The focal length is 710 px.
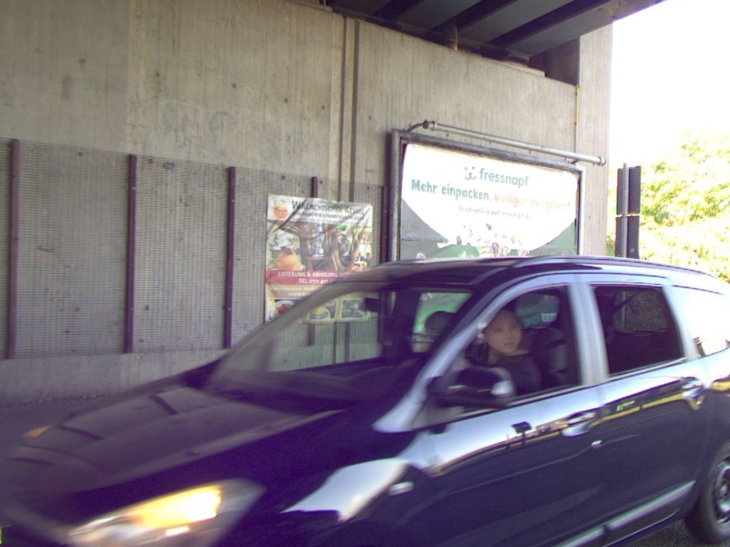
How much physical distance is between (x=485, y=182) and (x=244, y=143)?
366 cm

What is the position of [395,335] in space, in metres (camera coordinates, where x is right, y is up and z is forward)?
(0.14, -0.26, 3.11)

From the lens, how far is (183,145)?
8084mm

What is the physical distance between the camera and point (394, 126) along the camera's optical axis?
944 cm

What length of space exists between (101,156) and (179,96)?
105 cm

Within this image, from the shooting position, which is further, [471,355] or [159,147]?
[159,147]

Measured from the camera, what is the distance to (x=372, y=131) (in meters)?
9.39

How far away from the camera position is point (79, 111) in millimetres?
7545

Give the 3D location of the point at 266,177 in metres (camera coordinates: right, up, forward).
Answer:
(-1.13, 1.09, 8.60)

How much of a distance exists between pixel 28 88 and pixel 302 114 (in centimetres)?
289

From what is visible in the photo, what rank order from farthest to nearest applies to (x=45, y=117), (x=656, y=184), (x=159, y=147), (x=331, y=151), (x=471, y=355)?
(x=656, y=184) → (x=331, y=151) → (x=159, y=147) → (x=45, y=117) → (x=471, y=355)

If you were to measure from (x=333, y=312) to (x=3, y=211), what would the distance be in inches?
191

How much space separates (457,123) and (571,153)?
6.38ft

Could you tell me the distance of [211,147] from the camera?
823cm

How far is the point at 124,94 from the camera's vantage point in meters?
7.74

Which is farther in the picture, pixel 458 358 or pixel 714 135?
pixel 714 135

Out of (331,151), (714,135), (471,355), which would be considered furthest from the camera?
(714,135)

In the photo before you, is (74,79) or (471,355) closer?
(471,355)

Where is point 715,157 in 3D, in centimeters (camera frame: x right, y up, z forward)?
(2918, 938, 5592)

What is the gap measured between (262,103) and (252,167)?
74cm

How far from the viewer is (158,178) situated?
7958mm

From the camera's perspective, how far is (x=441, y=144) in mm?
9909

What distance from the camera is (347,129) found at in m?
9.25
